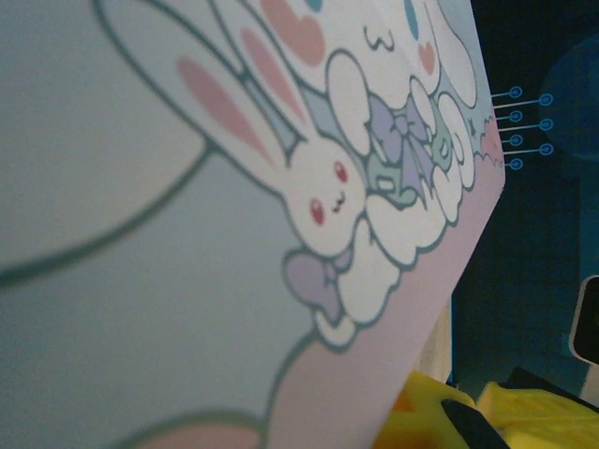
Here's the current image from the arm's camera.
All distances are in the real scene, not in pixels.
* **distance point (526, 206) to point (511, 85):** 18.9 cm
* **point (531, 110) depth estimate:** 54.8 cm
* **Euclidean point (531, 110)–point (556, 210):** 15.6 cm
* **measured depth of point (556, 210):** 53.5 cm
* **point (526, 206) distance from lens:** 55.6 cm
* **point (511, 85) camera distance:** 56.0 cm
* **point (463, 329) depth:** 61.2 cm
* **camera depth of point (551, 238):** 54.0 cm
